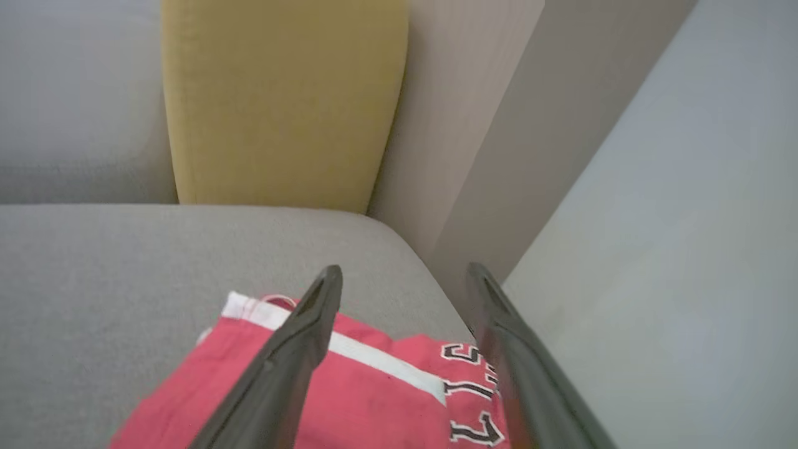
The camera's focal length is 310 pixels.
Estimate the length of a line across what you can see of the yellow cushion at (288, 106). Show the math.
Physical size ≈ 29.9 cm
Edge pixels: (166, 106), (395, 106)
Size in the image = 395 - 166 = 229 px
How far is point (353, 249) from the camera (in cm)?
37.8
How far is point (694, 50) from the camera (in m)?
0.379
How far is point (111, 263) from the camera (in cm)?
24.7
